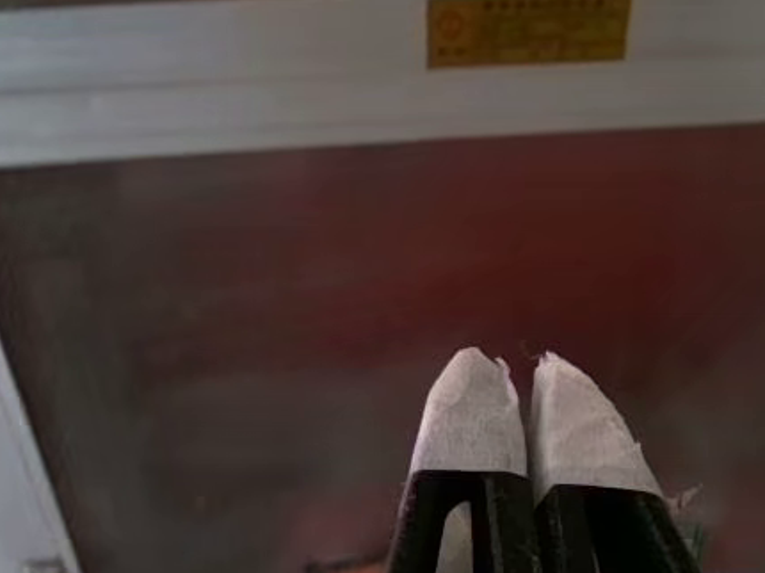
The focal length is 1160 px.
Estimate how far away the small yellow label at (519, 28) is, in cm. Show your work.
True size ≈ 9.0 cm
Edges: (428, 32), (627, 24)
Size in pixels = √((627 - 428)² + (32 - 24)²) = 199 px
Distance = focal length · true size / size in pixels = 1160 · 9.0 / 199 = 52.5 cm
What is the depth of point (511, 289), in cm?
63.0
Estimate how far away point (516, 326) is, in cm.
65.0
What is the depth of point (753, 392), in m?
0.70
